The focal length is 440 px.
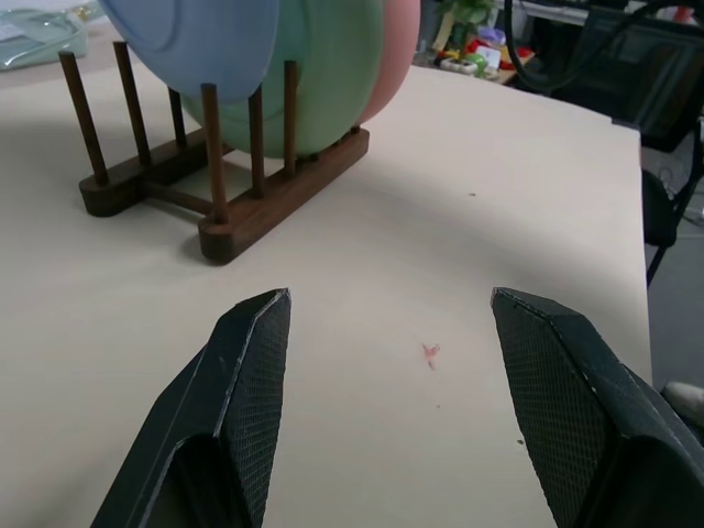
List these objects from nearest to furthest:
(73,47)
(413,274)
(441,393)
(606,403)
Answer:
(606,403), (441,393), (413,274), (73,47)

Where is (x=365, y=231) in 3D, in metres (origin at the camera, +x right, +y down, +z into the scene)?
(0.009, -0.025, 0.307)

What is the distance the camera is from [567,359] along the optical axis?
2.73 inches

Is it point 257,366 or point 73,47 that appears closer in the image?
point 257,366

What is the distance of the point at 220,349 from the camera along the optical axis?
72 millimetres

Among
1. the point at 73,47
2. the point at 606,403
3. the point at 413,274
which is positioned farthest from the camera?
the point at 73,47

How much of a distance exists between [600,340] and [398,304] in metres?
0.18

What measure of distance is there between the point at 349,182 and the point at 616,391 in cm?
31.6

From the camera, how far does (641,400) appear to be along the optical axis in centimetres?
6.2

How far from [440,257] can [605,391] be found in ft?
0.76

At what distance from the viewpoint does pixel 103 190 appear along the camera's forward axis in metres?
0.28

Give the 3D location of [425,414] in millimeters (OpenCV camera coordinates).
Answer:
(32, 65, 193)

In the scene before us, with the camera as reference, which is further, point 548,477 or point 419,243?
point 419,243

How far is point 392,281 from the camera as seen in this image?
0.871ft

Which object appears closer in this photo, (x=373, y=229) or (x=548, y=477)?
(x=548, y=477)

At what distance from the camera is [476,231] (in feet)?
1.07

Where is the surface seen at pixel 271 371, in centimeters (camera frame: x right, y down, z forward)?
(-1.6, 2.0, 8.5)

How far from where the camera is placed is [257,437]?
73 millimetres

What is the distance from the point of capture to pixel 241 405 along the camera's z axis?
6.6 centimetres

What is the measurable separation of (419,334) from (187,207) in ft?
0.56

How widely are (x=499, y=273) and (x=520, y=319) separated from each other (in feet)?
0.68

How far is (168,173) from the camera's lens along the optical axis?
31.8cm

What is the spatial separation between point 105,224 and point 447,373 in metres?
0.23
